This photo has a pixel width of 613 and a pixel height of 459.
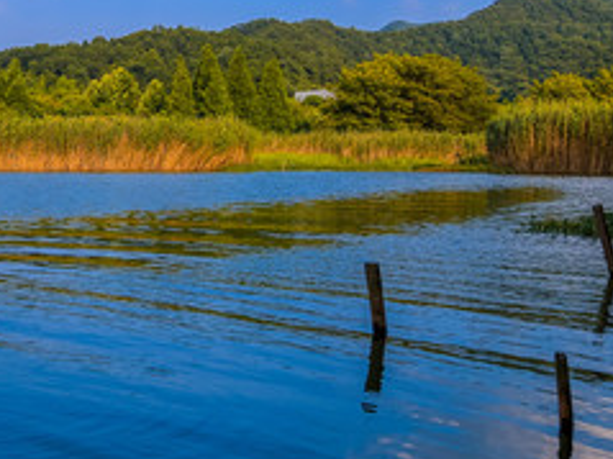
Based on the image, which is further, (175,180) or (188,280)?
(175,180)

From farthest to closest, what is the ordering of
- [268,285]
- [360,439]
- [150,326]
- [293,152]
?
[293,152] > [268,285] > [150,326] > [360,439]

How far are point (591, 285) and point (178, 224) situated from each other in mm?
14188

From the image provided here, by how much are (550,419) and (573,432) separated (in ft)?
2.24

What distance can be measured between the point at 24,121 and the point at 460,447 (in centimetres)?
5515

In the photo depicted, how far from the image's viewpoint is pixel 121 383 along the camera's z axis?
11.3 metres

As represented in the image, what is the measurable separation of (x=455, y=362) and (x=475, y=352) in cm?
75

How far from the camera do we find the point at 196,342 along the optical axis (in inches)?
542

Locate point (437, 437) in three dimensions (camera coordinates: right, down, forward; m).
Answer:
(1.13, 1.84, 10.00)

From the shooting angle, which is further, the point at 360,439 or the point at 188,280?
the point at 188,280

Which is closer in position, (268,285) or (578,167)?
(268,285)

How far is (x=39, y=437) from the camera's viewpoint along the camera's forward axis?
9.16 meters

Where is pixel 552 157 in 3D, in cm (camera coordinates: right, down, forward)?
(1329, -389, 6409)

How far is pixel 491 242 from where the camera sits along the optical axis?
27.3 m

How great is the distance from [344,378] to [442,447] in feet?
8.54

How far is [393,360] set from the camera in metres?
13.3

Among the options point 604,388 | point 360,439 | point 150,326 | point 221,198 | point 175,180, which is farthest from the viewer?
point 175,180

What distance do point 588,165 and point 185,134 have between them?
862 inches

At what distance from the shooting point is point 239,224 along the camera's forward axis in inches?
1263

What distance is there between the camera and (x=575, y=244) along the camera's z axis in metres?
27.5

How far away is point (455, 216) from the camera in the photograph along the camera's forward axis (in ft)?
116

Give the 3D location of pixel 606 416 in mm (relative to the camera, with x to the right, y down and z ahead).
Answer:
(2821, 1800, 11077)

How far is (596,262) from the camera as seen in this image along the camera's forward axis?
2377 cm
